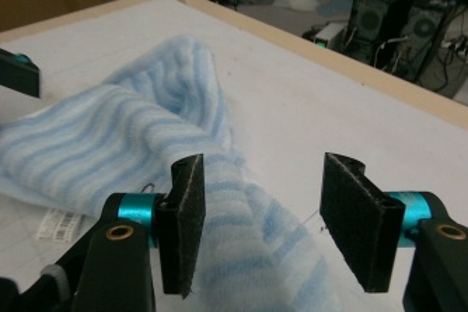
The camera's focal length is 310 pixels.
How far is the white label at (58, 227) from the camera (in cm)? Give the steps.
Physical size ≈ 2.2 cm
Opposite edges: (55, 241), (62, 211)
Apparent size = √((62 − 55)² + (241 − 211)²) = 31 px
Distance from the camera = focal length × physical size ÷ apparent size = 310 × 2.2 ÷ 31 = 22.0 cm
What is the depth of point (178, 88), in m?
0.264
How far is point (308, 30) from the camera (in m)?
1.677
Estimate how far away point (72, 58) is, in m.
0.384
